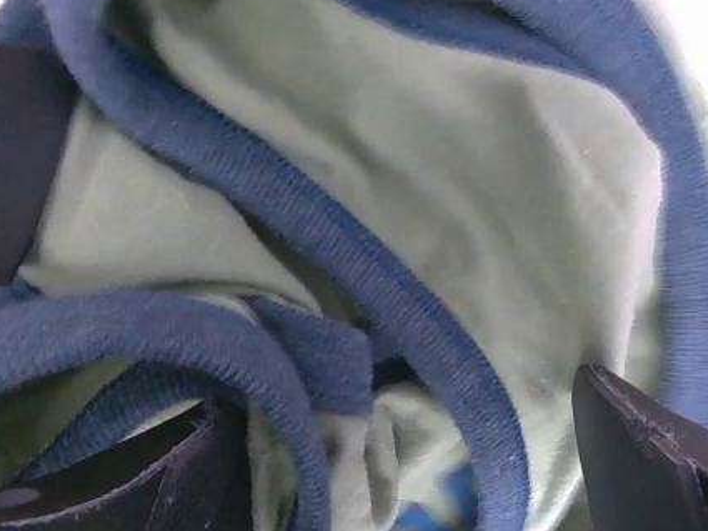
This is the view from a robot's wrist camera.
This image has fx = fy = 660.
Can you tell how far the cloth seen at column 354, row 158 is from the camera? [centimetres] Leave out the unit.
11.7
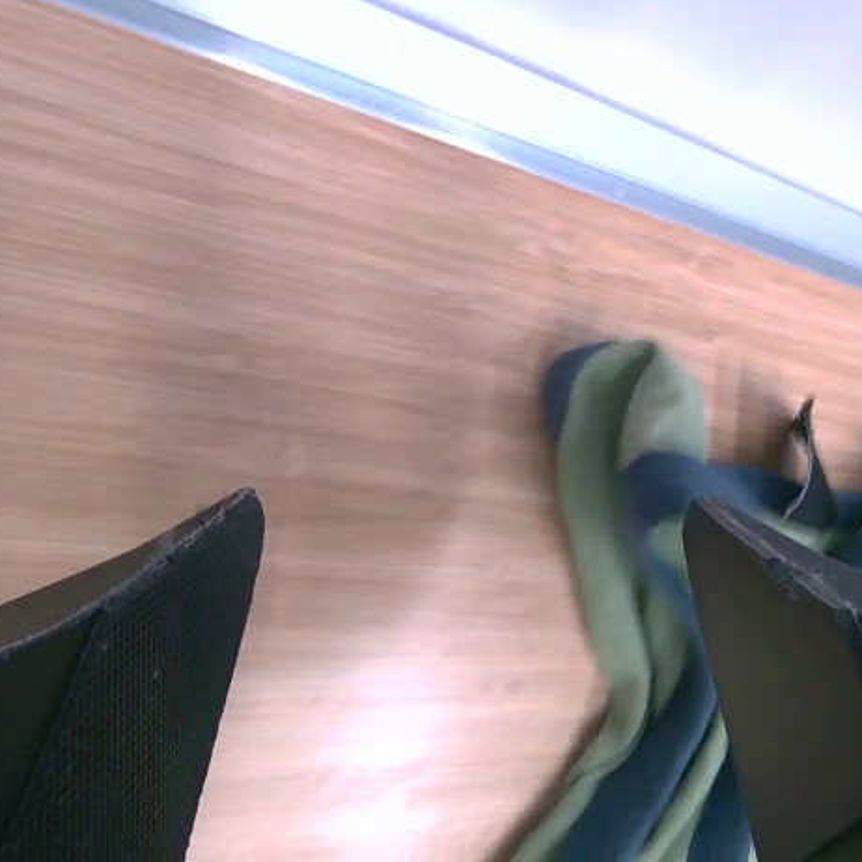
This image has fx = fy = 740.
Can you tell how far the cloth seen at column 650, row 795 is from the camera? [centimetres] Leave out the unit.
19.9
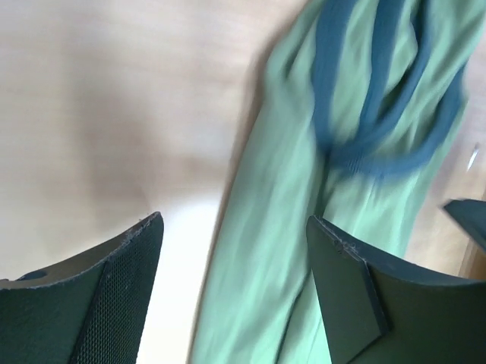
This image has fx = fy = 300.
Can you tell how far the cloth seen at column 260, row 315 is from the camera? [centimetres] Leave out the unit.
21.4
